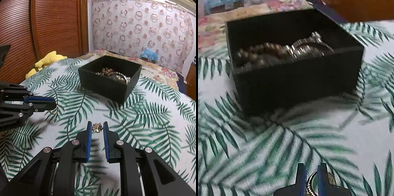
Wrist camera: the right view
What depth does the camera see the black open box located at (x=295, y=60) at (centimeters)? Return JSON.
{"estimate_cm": 18.5}

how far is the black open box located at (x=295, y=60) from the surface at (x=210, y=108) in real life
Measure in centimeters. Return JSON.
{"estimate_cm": 10.9}

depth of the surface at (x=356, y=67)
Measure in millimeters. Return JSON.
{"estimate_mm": 215}

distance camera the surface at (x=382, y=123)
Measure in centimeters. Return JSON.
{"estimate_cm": 20.2}

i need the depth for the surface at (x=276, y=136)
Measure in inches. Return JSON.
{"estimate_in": 7.6}

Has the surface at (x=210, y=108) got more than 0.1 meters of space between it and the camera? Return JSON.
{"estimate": true}

